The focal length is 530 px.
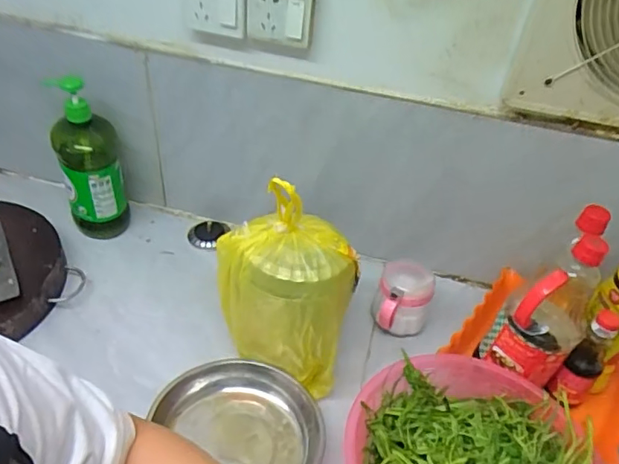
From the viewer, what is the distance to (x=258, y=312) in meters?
0.658

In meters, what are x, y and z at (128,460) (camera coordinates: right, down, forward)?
(-0.124, 0.157, 0.366)

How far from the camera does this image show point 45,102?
3.015ft

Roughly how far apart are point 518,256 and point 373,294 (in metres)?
0.244

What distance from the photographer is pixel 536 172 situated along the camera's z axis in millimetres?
779

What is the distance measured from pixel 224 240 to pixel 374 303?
307mm

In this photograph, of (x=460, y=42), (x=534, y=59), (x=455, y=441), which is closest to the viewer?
(x=455, y=441)

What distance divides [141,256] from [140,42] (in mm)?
362

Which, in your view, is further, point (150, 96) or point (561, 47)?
point (150, 96)

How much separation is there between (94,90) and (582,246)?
0.767 m

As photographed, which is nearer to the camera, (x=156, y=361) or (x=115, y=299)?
(x=156, y=361)

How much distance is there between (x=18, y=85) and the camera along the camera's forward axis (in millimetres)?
913

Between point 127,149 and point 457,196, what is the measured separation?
1.887 feet

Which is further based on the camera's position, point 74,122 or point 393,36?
point 74,122

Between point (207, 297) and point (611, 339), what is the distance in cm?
59.4

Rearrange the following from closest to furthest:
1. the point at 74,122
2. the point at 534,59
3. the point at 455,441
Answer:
the point at 455,441, the point at 534,59, the point at 74,122

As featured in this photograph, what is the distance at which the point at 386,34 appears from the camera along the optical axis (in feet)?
2.450

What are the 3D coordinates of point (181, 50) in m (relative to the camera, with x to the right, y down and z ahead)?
(-0.195, -0.277, 0.810)

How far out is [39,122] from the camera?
3.139 feet

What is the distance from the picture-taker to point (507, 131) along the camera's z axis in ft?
2.478

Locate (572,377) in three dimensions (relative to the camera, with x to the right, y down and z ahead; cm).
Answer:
(35.2, 19.5, 71.3)

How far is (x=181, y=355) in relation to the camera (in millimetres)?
783

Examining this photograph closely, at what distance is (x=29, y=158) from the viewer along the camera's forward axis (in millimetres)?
1033
